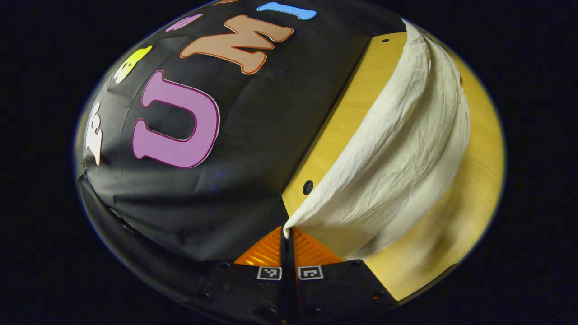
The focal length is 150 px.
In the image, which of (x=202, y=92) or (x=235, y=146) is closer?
(x=202, y=92)

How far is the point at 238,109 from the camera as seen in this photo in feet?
1.248

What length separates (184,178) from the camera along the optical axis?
0.400 m

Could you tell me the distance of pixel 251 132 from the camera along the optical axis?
1.436ft

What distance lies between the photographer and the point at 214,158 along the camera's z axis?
1.387ft

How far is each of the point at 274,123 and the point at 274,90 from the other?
0.126 m

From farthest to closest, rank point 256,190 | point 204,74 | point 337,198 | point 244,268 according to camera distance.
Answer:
1. point 256,190
2. point 204,74
3. point 337,198
4. point 244,268

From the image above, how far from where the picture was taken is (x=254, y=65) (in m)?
0.326

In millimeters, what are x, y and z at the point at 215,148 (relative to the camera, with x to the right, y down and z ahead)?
(-227, -64, 411)

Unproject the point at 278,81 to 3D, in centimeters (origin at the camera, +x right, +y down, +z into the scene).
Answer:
(-2.9, -30.1, 38.3)

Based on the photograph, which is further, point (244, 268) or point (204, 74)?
point (204, 74)

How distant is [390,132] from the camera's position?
8.5 centimetres

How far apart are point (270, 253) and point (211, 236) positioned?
0.579 metres

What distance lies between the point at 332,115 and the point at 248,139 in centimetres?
33.4

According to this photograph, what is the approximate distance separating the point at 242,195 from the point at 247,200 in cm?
3.4

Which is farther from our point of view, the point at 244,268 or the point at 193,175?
the point at 193,175

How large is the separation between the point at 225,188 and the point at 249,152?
7.01 inches

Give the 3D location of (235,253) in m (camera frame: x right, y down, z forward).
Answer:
(-0.246, 0.466, 0.535)

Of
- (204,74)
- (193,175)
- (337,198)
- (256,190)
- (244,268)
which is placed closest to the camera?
(244,268)

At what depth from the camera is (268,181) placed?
1.856 feet

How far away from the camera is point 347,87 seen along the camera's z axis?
0.477 metres

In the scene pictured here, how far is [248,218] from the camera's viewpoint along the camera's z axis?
54.9cm

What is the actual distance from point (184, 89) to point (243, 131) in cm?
25.0
